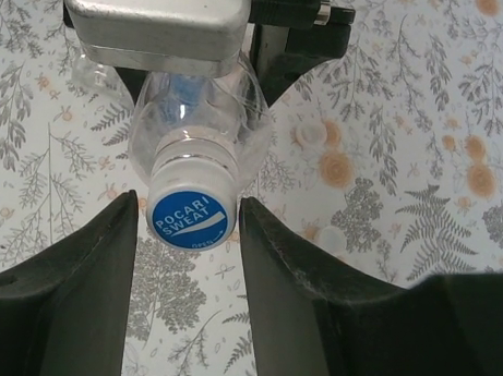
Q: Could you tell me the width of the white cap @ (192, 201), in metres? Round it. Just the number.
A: 0.03
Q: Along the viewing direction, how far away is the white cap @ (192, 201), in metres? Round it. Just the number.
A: 0.14
